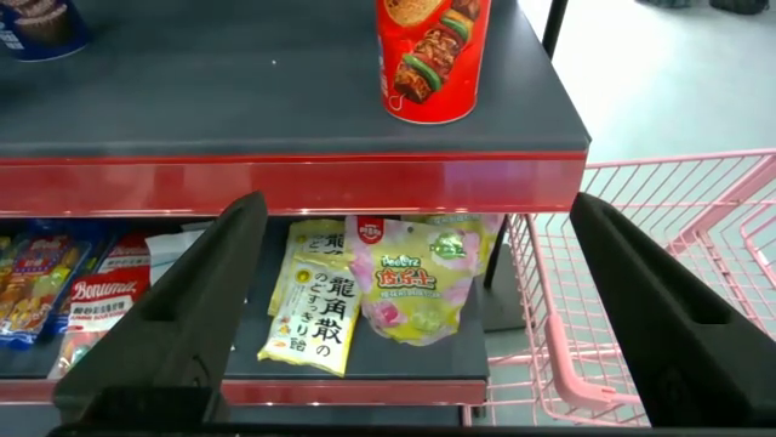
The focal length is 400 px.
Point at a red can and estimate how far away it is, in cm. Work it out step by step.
Pixel: (432, 60)
Edges: (382, 61), (480, 61)
Apparent size = 480 - 382 = 98 px
Actual size ≈ 5.9 cm
Distance = focal length · actual size / apparent size = 400 · 5.9 / 98 = 24.1 cm
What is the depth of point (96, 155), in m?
0.246
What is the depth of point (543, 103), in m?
0.274
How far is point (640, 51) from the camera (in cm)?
215.5
